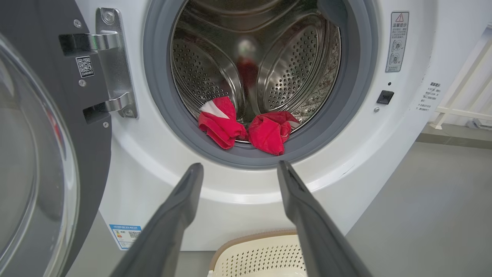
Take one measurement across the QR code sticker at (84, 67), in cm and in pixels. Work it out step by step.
Physical size ≈ 1.9 cm
Endpoints: (82, 56), (87, 76)
Size in the image = √((87 - 82)² + (76 - 56)²) = 21 px
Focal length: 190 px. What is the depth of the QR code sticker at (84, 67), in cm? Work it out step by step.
Distance = focal length · physical size / size in the image = 190 · 1.9 / 21 = 17.2 cm
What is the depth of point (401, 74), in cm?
26.5
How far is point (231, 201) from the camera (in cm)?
36.0
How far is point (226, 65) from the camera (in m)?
0.537
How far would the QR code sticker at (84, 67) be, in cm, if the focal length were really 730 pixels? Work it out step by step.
Distance = focal length · physical size / size in the image = 730 · 1.9 / 21 = 66.0 cm
